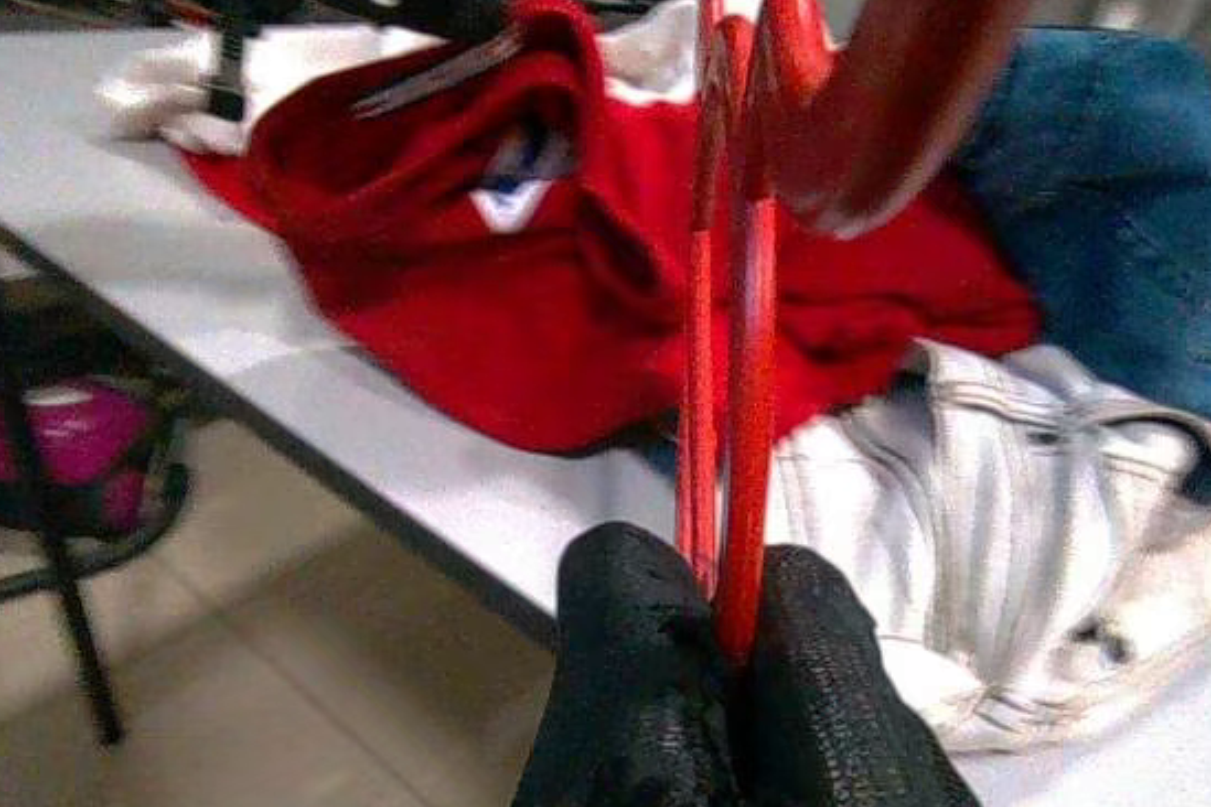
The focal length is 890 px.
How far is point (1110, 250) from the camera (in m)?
0.309
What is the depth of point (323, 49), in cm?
48.9
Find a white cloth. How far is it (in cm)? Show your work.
Position in the image: (1004, 510)
Endpoints: (907, 367), (1174, 673)
Span in pixels = sqrt((1174 - 907)^2 + (673 - 367)^2) = 406 px
True span: about 13.7 cm
Depth = focal length * true span / span in pixels = 890 * 13.7 / 406 = 30.0 cm
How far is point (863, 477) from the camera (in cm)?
30.2
